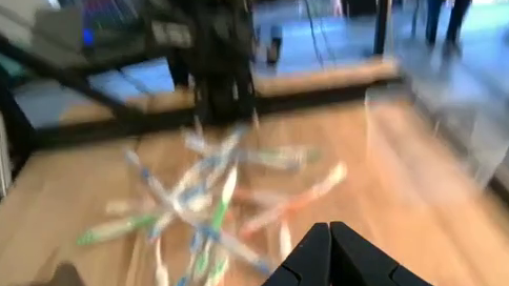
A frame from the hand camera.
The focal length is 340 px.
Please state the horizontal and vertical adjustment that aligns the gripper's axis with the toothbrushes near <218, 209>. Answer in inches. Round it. left by 5, down by 6
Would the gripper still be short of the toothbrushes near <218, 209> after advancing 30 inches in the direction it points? No.
